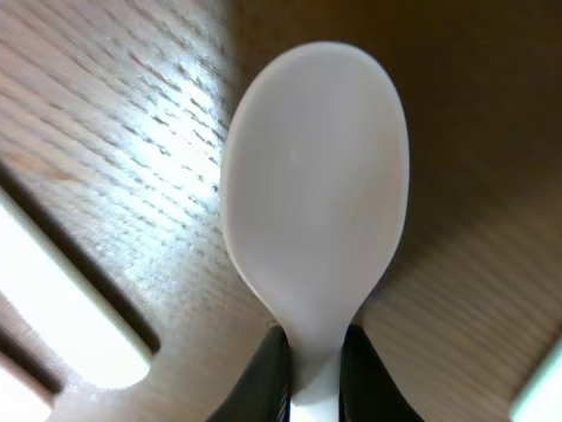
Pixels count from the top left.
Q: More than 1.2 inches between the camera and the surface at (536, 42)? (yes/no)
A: Yes
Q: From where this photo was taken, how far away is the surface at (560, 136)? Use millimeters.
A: The depth is 72 millimeters.
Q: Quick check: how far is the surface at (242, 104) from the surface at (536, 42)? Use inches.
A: They're about 2.1 inches apart.
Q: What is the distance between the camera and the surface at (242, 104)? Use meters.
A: Looks like 0.069 meters.
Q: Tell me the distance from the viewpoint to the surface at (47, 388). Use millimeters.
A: Roughly 136 millimeters from the viewpoint.
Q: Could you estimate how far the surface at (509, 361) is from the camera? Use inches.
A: Roughly 4.5 inches from the viewpoint.
